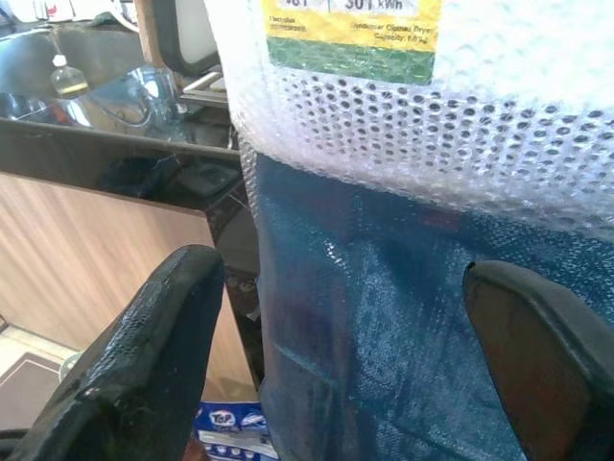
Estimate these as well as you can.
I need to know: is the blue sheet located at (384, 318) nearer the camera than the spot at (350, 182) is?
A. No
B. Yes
A. No

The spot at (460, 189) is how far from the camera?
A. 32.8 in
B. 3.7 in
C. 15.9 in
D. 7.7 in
D. 7.7 in

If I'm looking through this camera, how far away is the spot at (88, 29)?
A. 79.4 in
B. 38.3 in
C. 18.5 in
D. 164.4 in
B. 38.3 in

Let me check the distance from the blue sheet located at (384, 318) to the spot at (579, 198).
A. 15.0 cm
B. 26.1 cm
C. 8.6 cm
A. 15.0 cm

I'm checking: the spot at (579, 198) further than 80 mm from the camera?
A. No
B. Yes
B. Yes

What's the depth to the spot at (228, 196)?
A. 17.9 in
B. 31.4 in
A. 17.9 in

